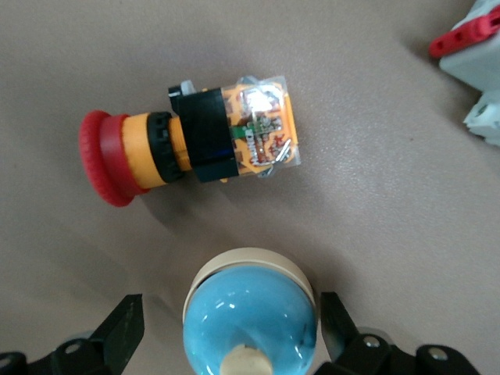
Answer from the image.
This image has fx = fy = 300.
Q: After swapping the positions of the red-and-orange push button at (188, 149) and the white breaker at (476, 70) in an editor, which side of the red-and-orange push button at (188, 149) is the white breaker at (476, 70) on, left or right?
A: left
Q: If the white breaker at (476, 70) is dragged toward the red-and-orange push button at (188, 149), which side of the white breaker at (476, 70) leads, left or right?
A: left
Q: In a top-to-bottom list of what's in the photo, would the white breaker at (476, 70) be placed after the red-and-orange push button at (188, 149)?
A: no
